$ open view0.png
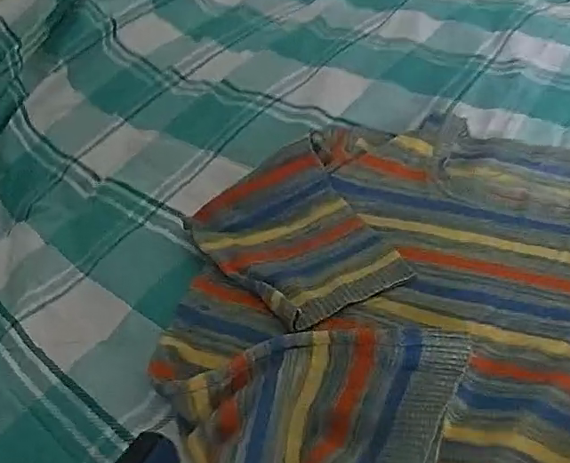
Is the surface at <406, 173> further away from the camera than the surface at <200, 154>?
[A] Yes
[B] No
B
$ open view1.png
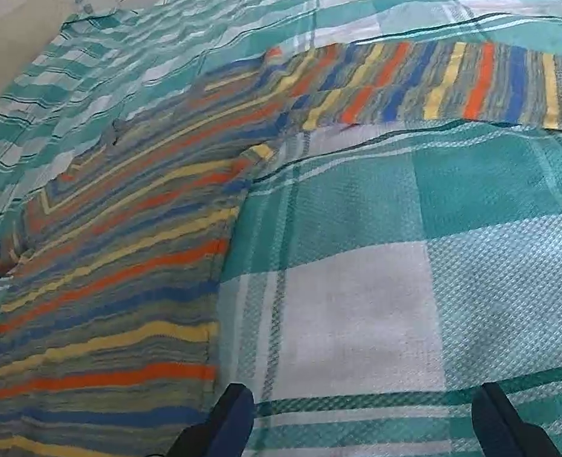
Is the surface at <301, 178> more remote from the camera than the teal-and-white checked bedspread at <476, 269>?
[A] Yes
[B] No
A
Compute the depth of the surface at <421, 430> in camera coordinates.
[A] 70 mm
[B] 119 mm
B
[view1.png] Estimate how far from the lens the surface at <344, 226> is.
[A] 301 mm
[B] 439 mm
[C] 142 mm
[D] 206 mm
D
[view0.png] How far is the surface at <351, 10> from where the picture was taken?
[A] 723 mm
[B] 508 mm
A
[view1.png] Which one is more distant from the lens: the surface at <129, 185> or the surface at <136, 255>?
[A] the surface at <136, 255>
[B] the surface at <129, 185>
B
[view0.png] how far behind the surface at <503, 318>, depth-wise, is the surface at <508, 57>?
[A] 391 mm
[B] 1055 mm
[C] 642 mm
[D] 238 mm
D
